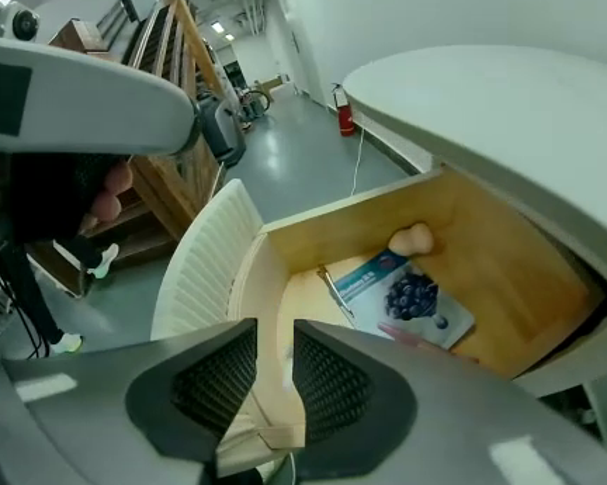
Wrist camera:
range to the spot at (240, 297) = 21.8 cm
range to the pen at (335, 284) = 30.1 cm
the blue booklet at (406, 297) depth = 25.6 cm
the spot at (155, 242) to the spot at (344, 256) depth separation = 97.6 cm
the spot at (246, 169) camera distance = 195.4 cm
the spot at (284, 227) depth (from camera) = 27.0 cm
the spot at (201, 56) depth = 174.8 cm
